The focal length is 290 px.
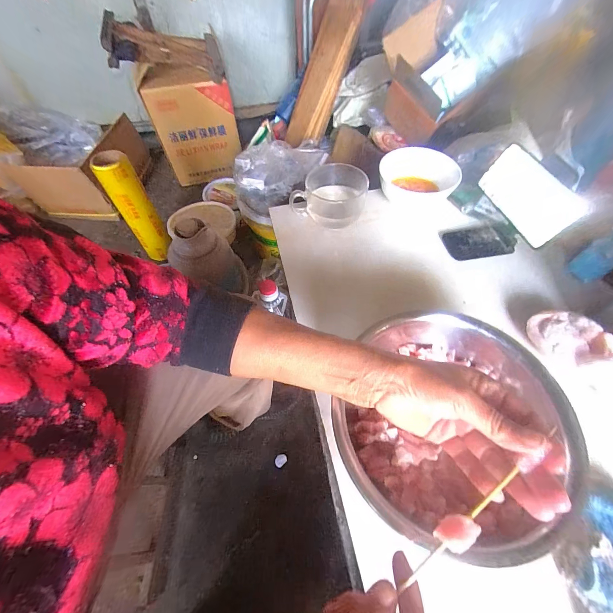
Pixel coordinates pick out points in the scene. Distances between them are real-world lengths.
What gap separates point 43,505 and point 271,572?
593 millimetres

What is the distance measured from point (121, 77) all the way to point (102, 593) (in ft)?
4.295

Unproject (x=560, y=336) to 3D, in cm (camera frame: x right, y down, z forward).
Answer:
(32.5, 3.8, 37.1)

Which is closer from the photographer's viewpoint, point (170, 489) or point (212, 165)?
point (170, 489)

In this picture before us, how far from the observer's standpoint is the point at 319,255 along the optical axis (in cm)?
53.5

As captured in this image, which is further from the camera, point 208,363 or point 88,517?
point 208,363

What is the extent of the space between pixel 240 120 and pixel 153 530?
4.811 ft

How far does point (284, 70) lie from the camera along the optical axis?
40.99 inches

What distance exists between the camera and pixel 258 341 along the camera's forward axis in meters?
0.277

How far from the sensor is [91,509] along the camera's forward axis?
22.5cm

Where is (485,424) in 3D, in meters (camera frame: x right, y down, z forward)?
(0.127, 0.083, 0.205)

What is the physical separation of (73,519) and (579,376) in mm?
522

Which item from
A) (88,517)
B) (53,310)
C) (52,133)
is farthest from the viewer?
(52,133)

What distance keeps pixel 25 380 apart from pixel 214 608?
657 millimetres

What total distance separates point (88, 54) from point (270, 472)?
1.265 metres

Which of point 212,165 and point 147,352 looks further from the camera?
point 212,165

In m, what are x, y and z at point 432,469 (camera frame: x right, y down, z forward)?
(0.129, 0.167, 0.296)

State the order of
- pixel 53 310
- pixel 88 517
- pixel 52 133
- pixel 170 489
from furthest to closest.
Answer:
pixel 52 133 → pixel 170 489 → pixel 88 517 → pixel 53 310

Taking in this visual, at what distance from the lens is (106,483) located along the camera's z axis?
242 mm

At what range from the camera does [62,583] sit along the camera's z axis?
0.646 ft

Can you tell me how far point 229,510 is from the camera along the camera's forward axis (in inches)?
26.19

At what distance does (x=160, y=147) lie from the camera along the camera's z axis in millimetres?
1101

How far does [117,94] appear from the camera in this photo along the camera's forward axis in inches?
37.29
